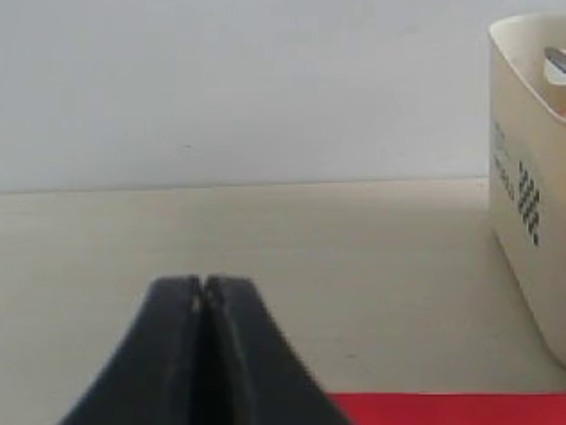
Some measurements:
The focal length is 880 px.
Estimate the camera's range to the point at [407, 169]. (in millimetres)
Around 718 mm

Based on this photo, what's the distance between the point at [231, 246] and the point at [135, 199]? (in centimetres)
Around 11.0 cm

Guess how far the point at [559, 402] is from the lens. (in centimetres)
Around 47.0 cm

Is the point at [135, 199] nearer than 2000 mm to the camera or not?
Yes

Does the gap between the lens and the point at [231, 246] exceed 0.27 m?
Yes

